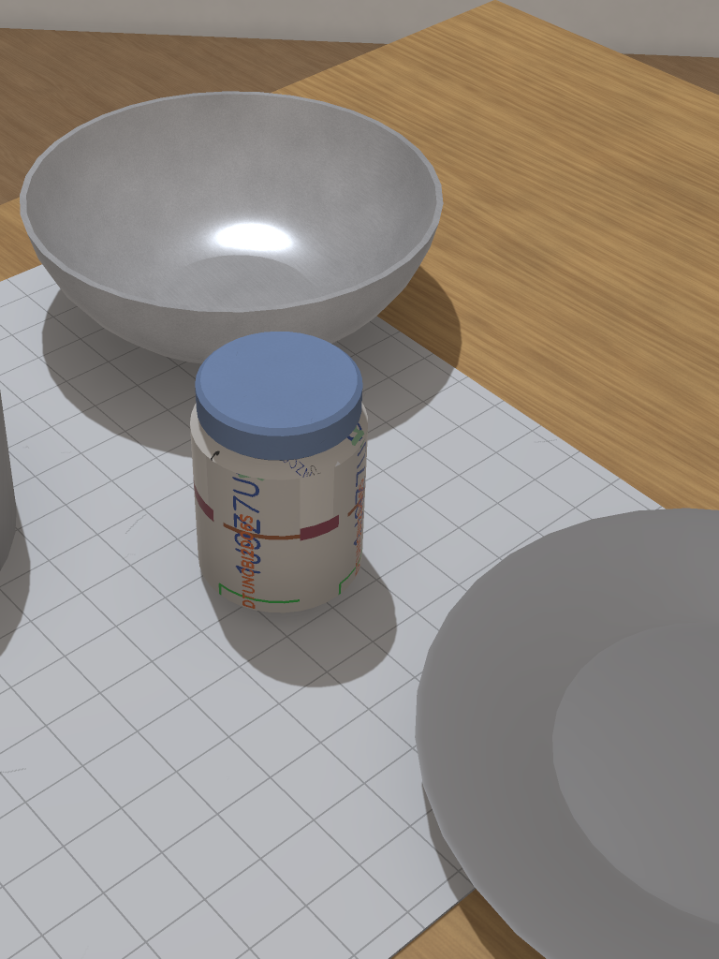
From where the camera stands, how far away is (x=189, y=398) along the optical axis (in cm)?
66.2

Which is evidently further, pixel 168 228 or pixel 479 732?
pixel 168 228

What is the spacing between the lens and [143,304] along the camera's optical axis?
605mm

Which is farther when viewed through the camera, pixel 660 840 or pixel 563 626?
pixel 563 626

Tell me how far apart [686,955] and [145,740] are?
0.199 meters

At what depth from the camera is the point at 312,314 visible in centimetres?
61.4

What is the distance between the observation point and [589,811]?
496 millimetres

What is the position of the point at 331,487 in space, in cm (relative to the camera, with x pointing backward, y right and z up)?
(-52.3, -1.0, -0.3)

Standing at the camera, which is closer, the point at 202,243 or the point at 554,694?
the point at 554,694

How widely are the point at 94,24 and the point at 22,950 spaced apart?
265.7 cm

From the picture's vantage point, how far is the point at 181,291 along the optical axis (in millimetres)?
718

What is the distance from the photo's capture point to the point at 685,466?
0.640 m

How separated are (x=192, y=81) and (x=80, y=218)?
6.933ft

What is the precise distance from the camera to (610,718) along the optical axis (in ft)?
1.726

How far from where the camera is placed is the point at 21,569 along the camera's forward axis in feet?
1.897

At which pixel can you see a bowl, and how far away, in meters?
(230, 218), 0.755 meters

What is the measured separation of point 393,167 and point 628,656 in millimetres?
295

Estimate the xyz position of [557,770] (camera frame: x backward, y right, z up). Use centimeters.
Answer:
(-50.8, 7.0, -10.2)
